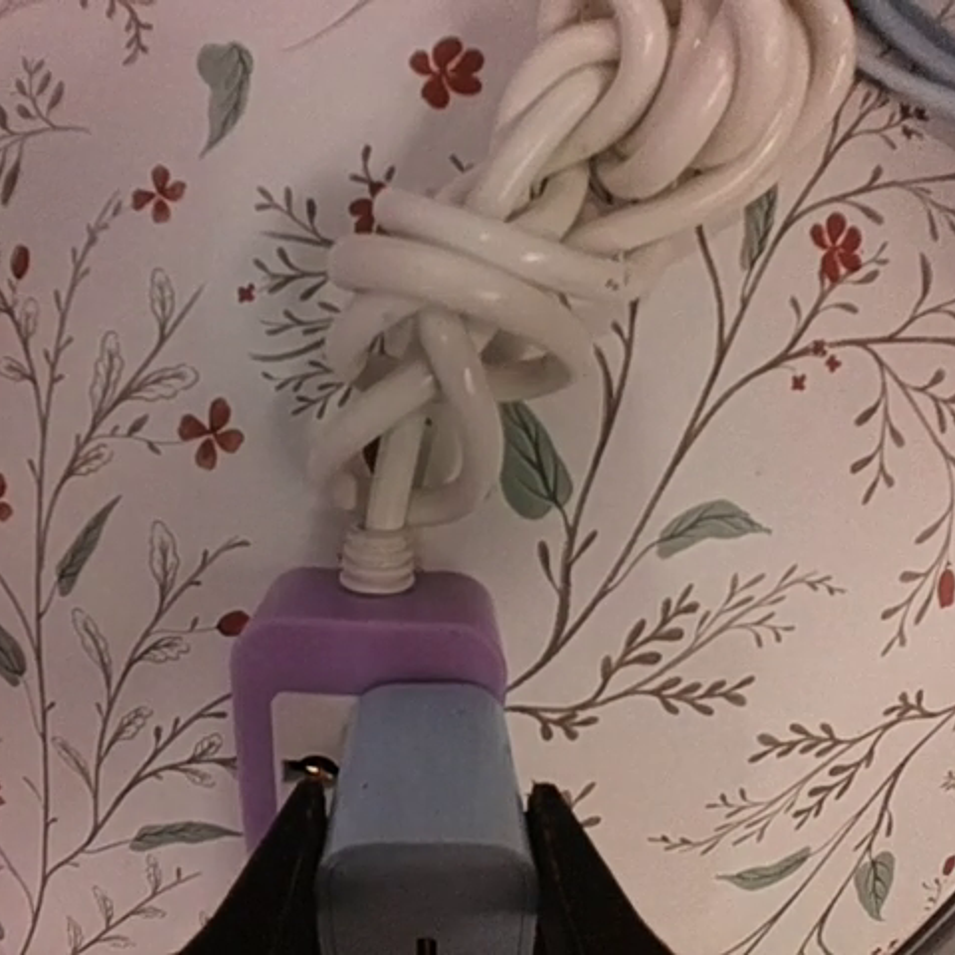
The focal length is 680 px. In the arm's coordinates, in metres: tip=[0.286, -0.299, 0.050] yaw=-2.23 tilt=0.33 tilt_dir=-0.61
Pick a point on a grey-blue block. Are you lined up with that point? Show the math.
Grey-blue block: at (420, 814)
Going straight down, the gripper lands at: (428, 818)
Offset right in the picture ~ -0.001 m
Offset up in the picture ~ 0.013 m
Picture right, in the arm's axes = (cos(yaw), sin(yaw)) = (cos(-2.23), sin(-2.23)) = (-0.612, -0.790)
Picture up, in the arm's axes = (-sin(yaw), cos(yaw)) = (0.790, -0.612)
Move = offset right * picture right + offset up * picture up = -0.001 * (-0.612, -0.790) + 0.013 * (0.790, -0.612) = (0.011, -0.007) m
Goal = tip + move = (0.286, -0.299) + (0.011, -0.007) = (0.297, -0.306) m
Length of the move = sqrt(0.011**2 + (-0.007)**2) = 0.013 m
Lined up (within 0.02 m)? 0.013 < 0.02, so yes
